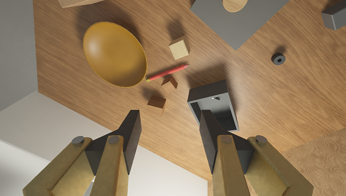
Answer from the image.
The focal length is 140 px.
From what the wrist cam shows, up or down to be dead-on the box located at [237, 21]? Answer in JSON.
Answer:
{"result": "up"}
How far to the left or right of where the gripper is pointing is the gear? Measure in millimetres. Answer in JSON. Count right as positive.
Answer:
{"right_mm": 254}
How far the fingers are from the cube located at [180, 47]? Measure in millimetres. Answer in JSON.
Answer:
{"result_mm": 290}
How far in the gripper's pointing direction does the box located at [237, 21] lie beyond the fingertips? Measure in millimetres. Answer in JSON.
Answer:
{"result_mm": 266}
The bin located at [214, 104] — left of the gripper or not? Answer in JSON.
Answer:
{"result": false}
